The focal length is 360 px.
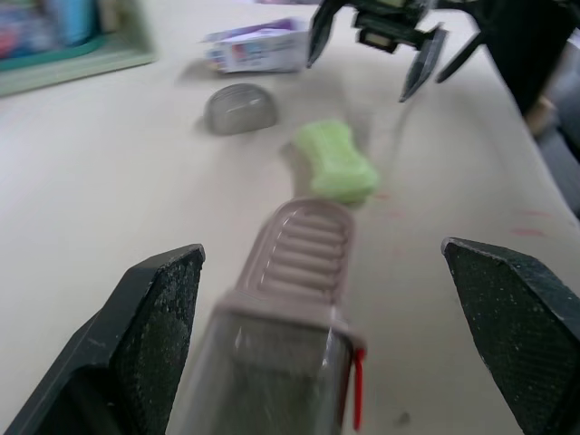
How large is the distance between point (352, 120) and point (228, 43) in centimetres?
18.1

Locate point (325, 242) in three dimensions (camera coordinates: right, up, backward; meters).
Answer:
(0.022, -0.016, -0.234)

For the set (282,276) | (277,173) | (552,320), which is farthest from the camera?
(277,173)

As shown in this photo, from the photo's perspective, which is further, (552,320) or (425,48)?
(425,48)

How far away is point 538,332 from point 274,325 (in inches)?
4.25

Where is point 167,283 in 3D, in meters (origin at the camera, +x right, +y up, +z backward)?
(-0.026, -0.014, -0.075)

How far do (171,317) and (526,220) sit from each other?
0.25 metres

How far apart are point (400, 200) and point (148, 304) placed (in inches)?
8.61

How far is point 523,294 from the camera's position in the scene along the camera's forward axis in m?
0.07

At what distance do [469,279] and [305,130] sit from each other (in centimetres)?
22.9

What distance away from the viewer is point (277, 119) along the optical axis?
34.1 centimetres

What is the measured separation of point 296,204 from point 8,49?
47.1 centimetres

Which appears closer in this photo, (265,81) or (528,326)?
(528,326)

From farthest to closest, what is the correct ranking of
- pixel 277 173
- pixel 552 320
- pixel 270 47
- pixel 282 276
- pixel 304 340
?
pixel 270 47
pixel 277 173
pixel 282 276
pixel 304 340
pixel 552 320

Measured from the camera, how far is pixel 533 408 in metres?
0.07

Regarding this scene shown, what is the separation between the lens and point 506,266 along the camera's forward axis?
0.07 metres

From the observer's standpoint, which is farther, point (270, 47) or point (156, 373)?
point (270, 47)

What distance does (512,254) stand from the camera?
7.8cm

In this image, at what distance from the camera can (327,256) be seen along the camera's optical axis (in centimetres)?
22.6

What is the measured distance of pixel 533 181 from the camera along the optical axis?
10.53 inches

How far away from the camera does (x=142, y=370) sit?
0.06 metres

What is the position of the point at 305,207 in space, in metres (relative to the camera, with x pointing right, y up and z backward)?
(0.009, 0.007, -0.255)

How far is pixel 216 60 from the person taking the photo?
41.1 cm
